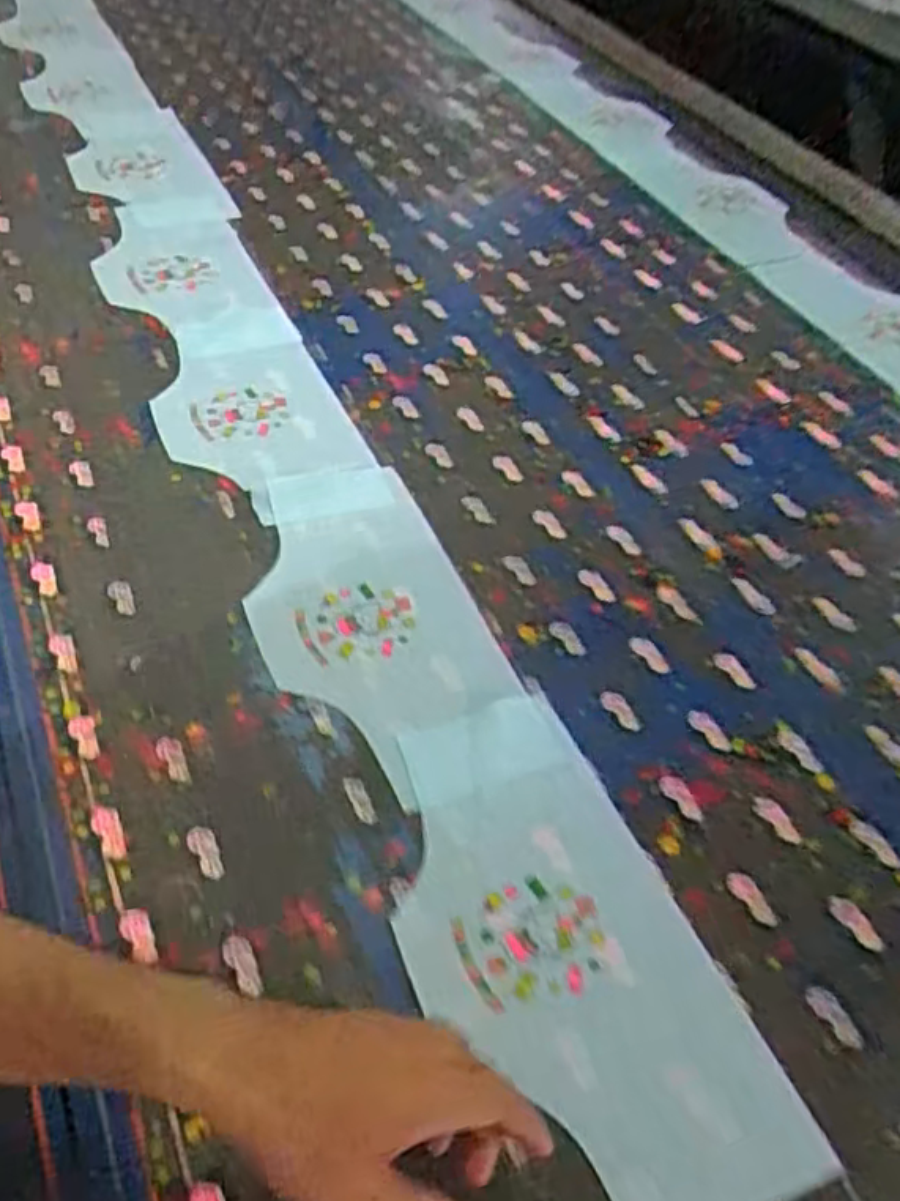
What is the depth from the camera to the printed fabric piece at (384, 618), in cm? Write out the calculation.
Edges: (276, 481), (410, 812)
True span parallel to the image plane ~ 27.3 cm
Apparent span = sqrt((410 - 276)**2 + (812 - 481)**2) = 357 px
Focal length ~ 920 px
Depth = focal length * true span / apparent span = 920 * 27.3 / 357 = 70.4 cm
